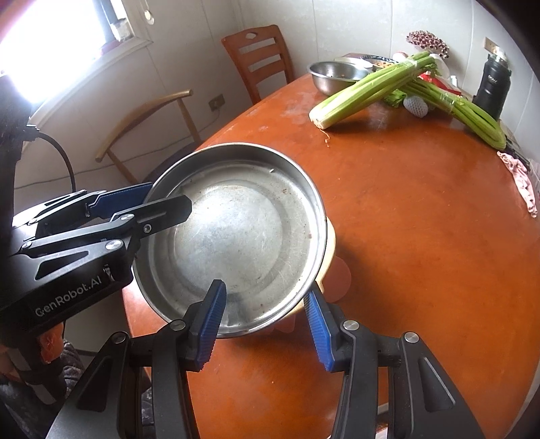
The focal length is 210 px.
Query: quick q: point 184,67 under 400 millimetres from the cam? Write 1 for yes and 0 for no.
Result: 0
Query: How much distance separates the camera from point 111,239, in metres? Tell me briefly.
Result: The range from the camera to point 111,239 is 0.078 metres.
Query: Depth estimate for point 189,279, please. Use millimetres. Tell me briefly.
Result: The distance from the camera to point 189,279 is 140 millimetres.
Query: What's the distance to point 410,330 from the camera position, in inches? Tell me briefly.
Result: Measured from the camera, point 410,330 is 6.4 inches away.
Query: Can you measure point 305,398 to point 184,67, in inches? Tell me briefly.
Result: Measured point to point, point 305,398 and point 184,67 are 48.5 inches apart.
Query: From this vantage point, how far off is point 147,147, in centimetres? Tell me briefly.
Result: Point 147,147 appears at a camera distance of 81.7 centimetres.
